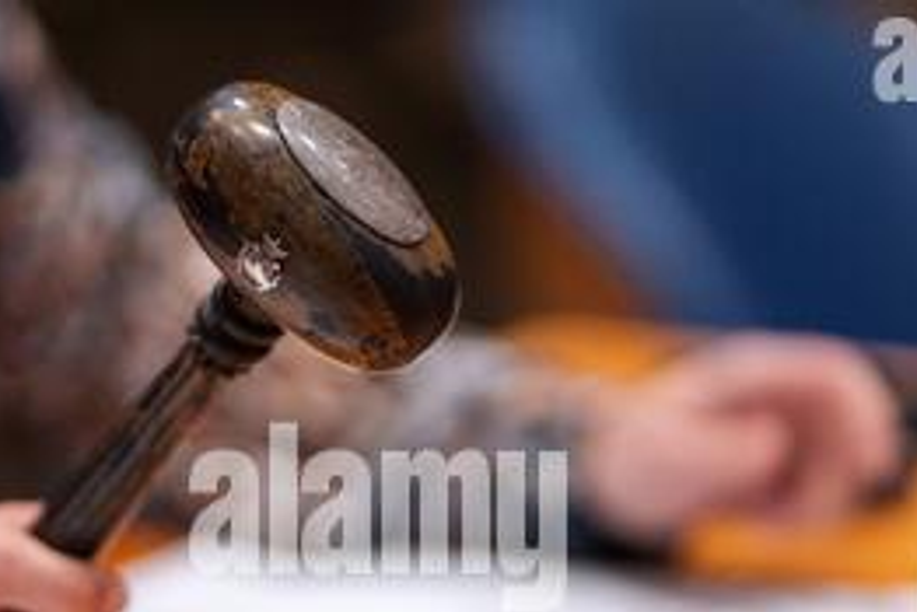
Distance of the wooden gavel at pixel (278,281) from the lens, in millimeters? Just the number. 1079
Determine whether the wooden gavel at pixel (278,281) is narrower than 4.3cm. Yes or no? No.
